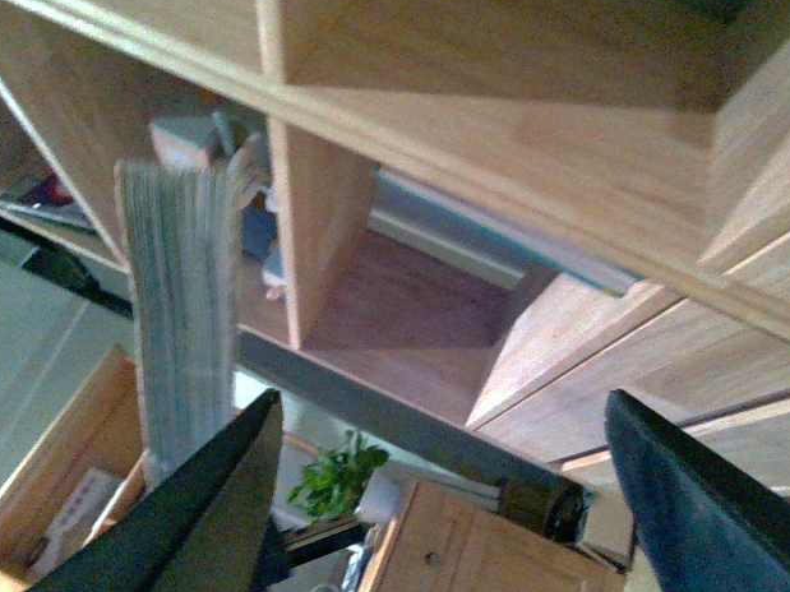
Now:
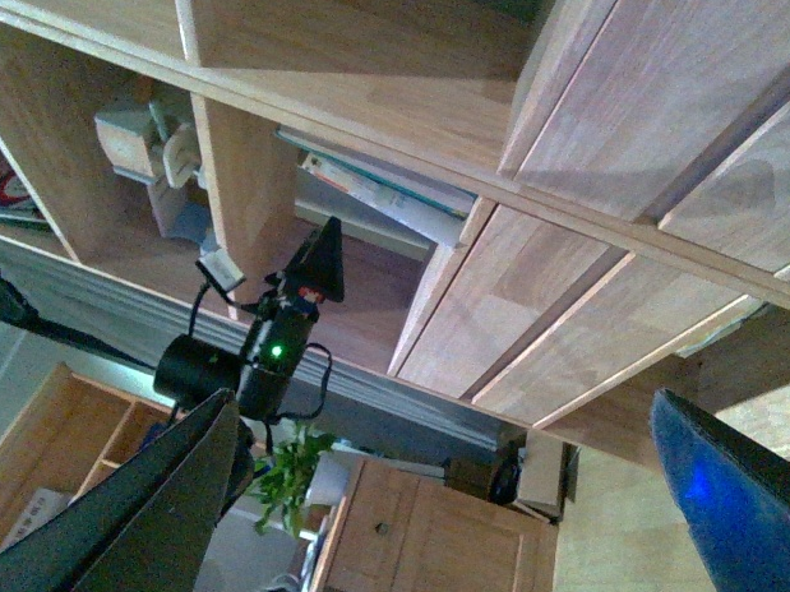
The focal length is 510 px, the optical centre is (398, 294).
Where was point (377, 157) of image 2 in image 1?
[517, 220]
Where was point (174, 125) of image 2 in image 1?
[242, 134]
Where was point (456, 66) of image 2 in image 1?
[630, 89]
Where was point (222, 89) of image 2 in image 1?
[312, 116]
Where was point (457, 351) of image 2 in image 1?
[561, 425]
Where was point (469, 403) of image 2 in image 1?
[558, 469]
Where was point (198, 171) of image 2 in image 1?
[267, 188]
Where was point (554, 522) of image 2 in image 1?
[621, 571]
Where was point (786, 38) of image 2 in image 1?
out of view
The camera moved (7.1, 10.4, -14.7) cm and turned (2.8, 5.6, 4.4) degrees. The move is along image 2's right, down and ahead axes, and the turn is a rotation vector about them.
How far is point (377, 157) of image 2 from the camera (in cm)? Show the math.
Match in image 1: (517, 220)
Lens distortion: small
Corrected for the turn = (517, 220) rotated by (-2.8, -5.6, -4.4) degrees = (460, 240)
Parallax in x = 460 − 377 = 83 px
Pixels from centre = 460 − 398 = 62 px
Depth = (focal length × move right − pixels from centre × move ahead) ÷ parallax = (510 × 7.1 − 62 × (-14.7)) ÷ 83 = (3621 − (-911.4)) ÷ 83 = 4532.4 ÷ 83 = 54.6 cm
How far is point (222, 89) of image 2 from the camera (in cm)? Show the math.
Match in image 1: (312, 116)
Lens distortion: small
Corrected for the turn = (312, 116) rotated by (-2.8, -5.6, -4.4) degrees = (249, 149)
Parallax in y = 149 − 89 = 60 px
Pixels from centre = 149 − 294 = -145 px
Depth = (focal length × move down − pixels from centre × move ahead) ÷ parallax = (510 × 10.4 − (-145) × (-14.7)) ÷ 60 = (5304 − 2131.5) ÷ 60 = 3172.5 ÷ 60 = 52.9 cm
